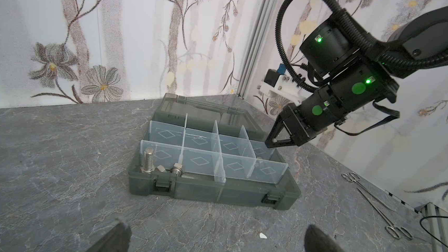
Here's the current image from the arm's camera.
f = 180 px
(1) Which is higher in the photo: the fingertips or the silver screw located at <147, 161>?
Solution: the silver screw located at <147, 161>
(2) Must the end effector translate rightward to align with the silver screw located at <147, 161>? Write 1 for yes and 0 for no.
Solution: 0
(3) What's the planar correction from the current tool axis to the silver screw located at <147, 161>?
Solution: left 113 millimetres, then down 85 millimetres
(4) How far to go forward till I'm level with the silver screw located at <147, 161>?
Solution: 176 millimetres
